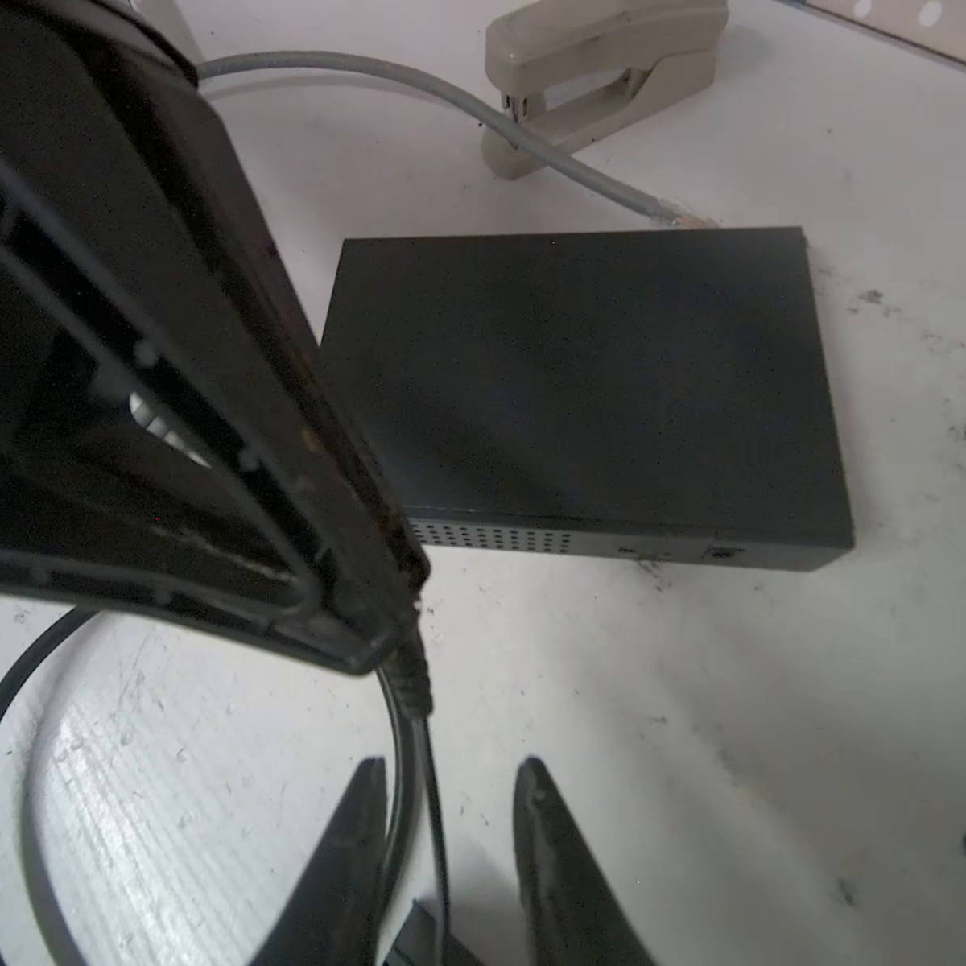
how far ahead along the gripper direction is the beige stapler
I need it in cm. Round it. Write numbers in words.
Nineteen centimetres.
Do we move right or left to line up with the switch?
Right.
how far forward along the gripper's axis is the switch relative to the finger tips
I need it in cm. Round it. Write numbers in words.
Ten centimetres.
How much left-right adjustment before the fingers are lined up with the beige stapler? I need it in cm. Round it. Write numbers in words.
Six centimetres to the right.
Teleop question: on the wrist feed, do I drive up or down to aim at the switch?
Up.
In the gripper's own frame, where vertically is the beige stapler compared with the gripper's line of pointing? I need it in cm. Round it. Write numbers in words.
Thirteen centimetres up.
